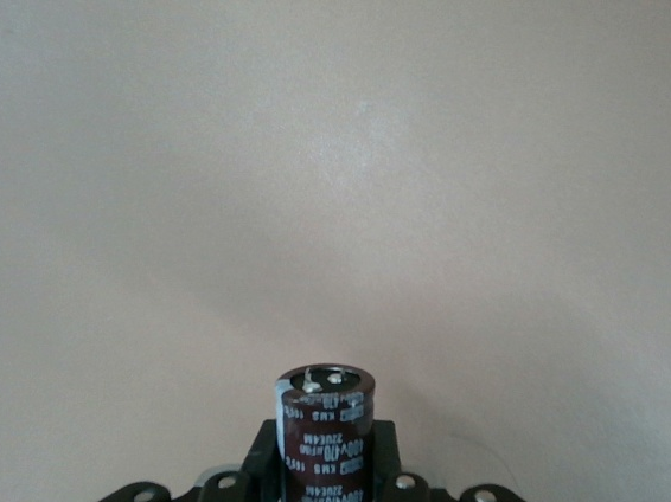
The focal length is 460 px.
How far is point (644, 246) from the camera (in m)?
0.22
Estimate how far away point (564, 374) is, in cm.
23.2
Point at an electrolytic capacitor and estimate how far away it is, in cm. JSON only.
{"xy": [324, 441], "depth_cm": 13.2}
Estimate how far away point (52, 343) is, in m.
0.28
